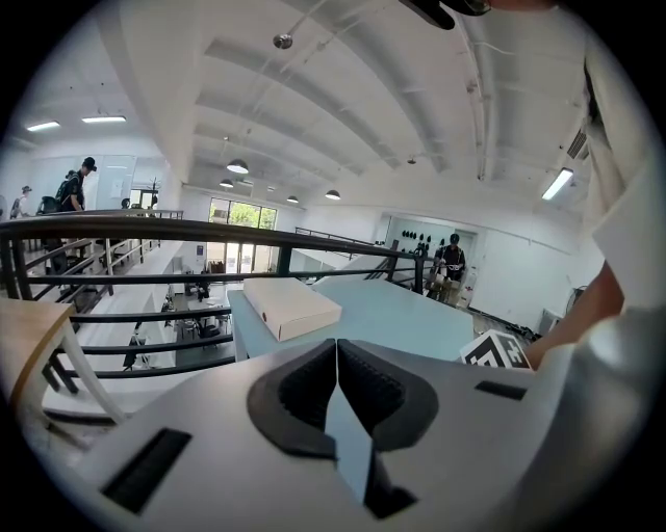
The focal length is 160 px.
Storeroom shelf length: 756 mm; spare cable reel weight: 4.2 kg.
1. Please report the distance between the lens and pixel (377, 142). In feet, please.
around 11.6 feet
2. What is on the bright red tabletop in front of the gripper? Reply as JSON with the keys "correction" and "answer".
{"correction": "The tabletop is light blue, not bright red.", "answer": "a cream-coloured box"}
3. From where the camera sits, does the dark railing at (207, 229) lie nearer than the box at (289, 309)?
no
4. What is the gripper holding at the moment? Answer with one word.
Nothing
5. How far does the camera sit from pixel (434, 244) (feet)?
around 16.3 feet
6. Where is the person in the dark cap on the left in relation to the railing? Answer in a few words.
Behind the railing
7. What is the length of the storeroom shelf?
The storeroom shelf is 756 mm long.
